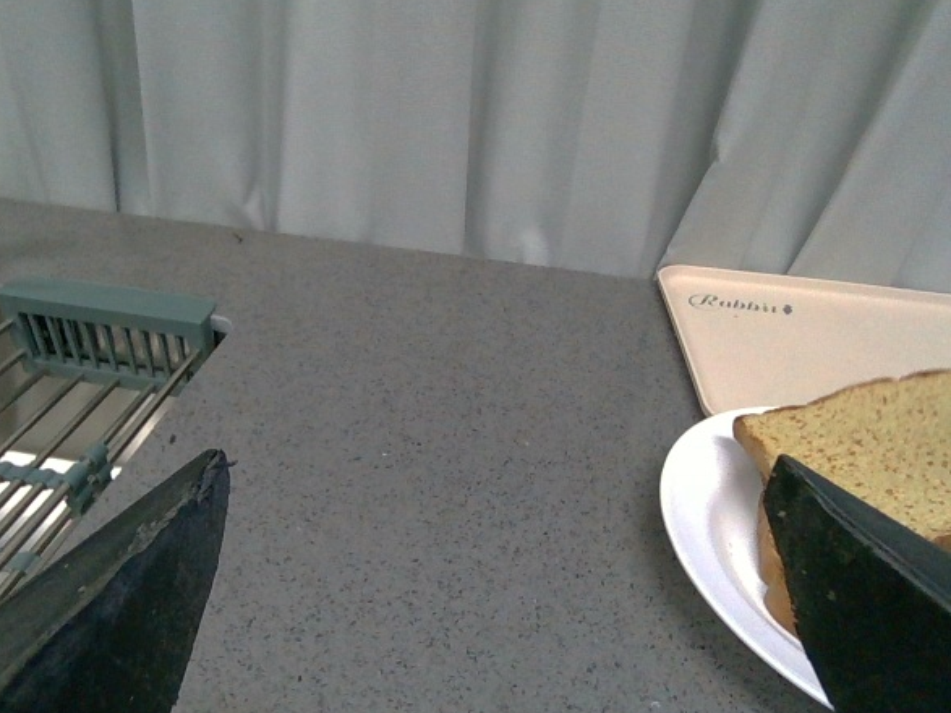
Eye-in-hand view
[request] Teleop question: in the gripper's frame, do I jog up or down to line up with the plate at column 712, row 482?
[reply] Down.
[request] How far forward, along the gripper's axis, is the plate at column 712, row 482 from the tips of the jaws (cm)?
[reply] 22.4cm.
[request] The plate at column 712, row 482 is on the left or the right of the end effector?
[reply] Right.
